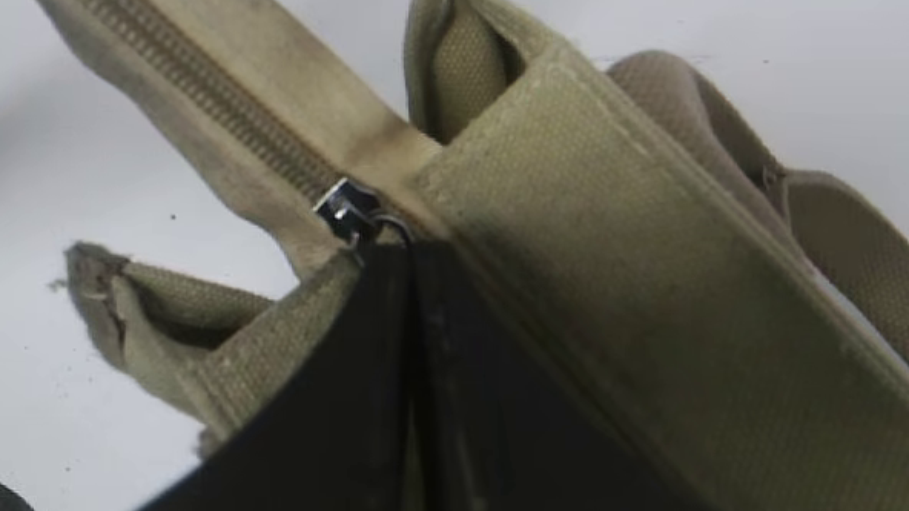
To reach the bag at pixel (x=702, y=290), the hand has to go right.
